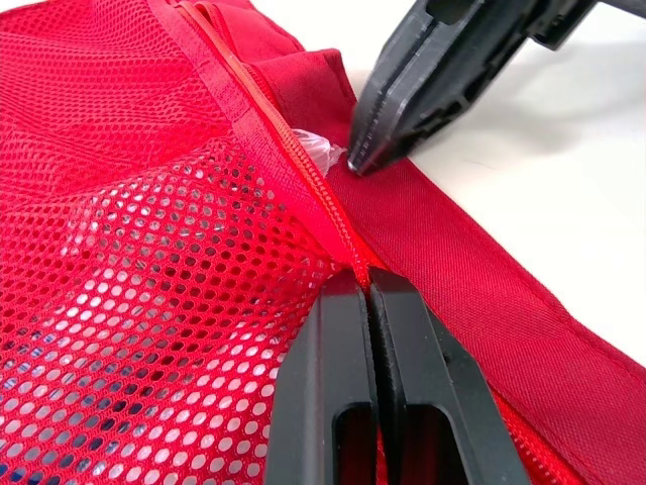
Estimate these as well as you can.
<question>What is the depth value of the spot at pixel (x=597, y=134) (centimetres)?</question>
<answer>The spot at pixel (x=597, y=134) sits about 13.9 cm away.</answer>
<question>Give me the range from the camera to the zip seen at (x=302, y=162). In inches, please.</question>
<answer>Estimated at 3.9 in.</answer>
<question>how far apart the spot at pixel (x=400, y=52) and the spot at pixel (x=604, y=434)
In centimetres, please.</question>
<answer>Around 11.1 cm, point to point.</answer>
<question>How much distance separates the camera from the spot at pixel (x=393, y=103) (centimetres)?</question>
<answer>About 11.9 cm from the camera.</answer>
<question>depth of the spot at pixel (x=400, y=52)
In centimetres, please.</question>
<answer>It's 11.8 cm away.</answer>
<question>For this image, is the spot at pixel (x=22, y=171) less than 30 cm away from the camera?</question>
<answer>Yes.</answer>
